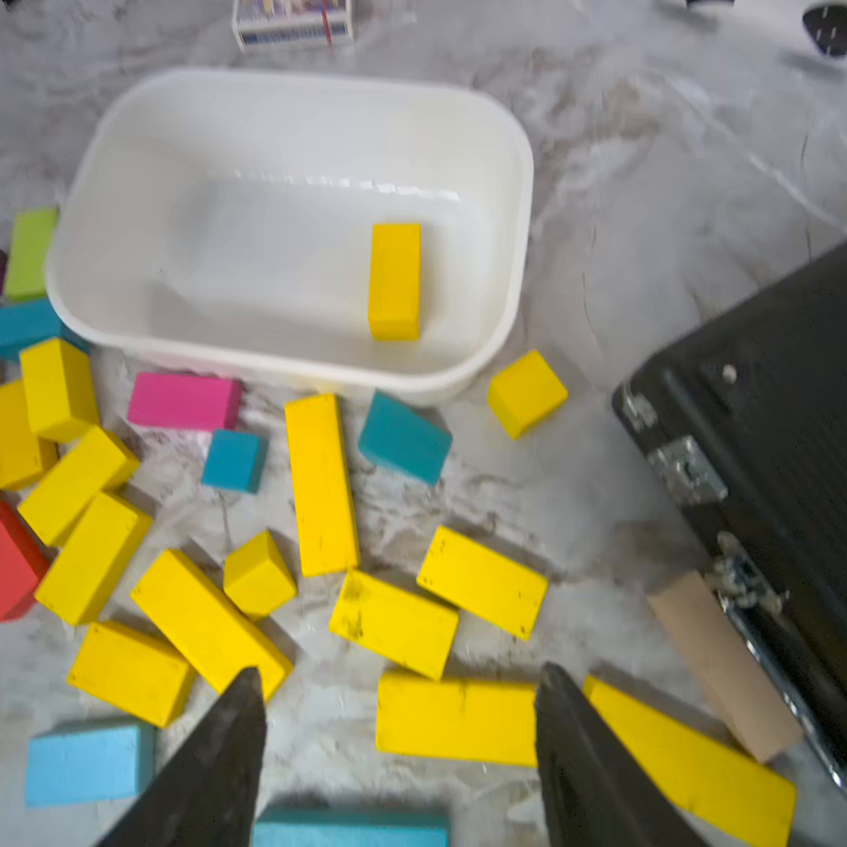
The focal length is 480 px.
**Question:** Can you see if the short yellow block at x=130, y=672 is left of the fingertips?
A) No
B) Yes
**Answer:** B)

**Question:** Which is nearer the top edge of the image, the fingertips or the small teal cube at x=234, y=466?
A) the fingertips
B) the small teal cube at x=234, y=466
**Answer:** B)

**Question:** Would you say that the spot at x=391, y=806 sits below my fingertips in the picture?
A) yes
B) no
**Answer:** A)

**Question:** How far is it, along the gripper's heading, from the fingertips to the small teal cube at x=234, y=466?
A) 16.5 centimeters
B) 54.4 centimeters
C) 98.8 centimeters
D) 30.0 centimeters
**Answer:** A)

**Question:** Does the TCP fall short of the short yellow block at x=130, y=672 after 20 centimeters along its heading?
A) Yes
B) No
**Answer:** B)

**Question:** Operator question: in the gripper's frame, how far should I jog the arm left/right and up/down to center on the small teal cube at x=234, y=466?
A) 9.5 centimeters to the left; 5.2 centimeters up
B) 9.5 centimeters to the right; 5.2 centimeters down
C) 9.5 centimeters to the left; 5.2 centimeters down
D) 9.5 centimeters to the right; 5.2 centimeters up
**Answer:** C)

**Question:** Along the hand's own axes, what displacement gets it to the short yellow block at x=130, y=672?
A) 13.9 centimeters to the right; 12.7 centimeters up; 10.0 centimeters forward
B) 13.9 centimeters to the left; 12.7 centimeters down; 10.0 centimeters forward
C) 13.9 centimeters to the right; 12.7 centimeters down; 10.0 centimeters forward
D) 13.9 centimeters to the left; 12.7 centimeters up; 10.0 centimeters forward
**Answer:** B)

